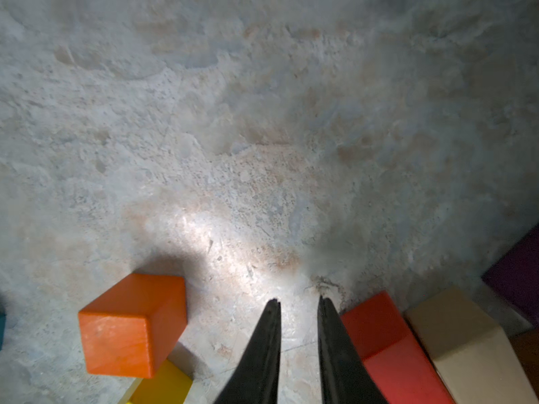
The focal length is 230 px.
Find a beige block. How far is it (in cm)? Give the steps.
Location: (465, 341)
Opposite edges: (440, 376), (506, 337)
Size in pixels = √((506 − 440)² + (376 − 337)²) = 77 px
Actual size ≈ 2.9 cm
Distance from the camera = focal length × actual size ÷ size in pixels = 230 × 2.9 ÷ 77 = 8.7 cm
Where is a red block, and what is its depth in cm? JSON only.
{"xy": [402, 372], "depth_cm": 9.2}
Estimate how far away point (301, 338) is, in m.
0.120
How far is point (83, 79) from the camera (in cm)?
10.0
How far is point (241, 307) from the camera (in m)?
0.117
